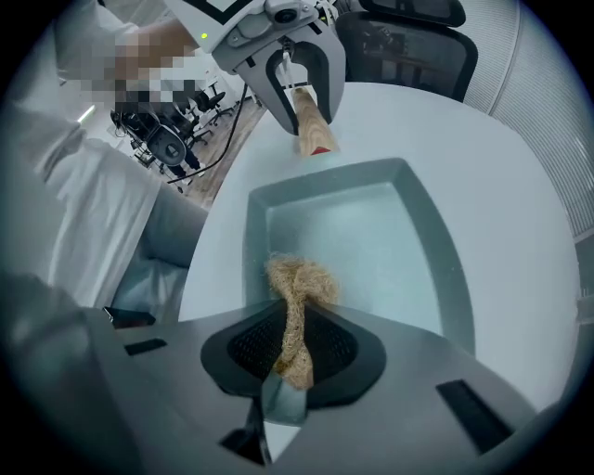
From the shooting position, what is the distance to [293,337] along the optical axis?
95 millimetres

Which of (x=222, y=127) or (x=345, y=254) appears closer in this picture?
(x=345, y=254)

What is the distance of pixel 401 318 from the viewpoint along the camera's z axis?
85mm

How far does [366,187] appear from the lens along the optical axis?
12.9 cm

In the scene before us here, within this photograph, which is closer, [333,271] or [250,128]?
[333,271]

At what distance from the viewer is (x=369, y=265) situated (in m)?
0.108

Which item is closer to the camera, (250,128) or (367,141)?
(367,141)

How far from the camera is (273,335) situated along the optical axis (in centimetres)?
8.3

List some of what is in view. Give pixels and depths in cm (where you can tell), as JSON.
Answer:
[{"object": "pale green rectangular pan", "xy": [389, 250], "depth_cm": 10.7}, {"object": "office chair", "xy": [409, 36]}]

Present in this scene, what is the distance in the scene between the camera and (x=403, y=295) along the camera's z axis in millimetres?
91

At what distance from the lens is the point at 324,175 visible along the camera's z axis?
0.119m

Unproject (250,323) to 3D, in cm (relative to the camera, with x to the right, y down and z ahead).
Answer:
(-2.7, 4.8, 6.7)

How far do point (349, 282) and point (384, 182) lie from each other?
10.2cm

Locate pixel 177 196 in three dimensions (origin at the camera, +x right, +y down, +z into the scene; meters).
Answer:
(-0.293, -0.093, 0.267)

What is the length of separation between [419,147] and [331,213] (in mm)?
177

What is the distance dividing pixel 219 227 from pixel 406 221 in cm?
21.1

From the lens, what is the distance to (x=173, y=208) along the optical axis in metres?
0.250

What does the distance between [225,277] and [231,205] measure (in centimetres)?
9.6
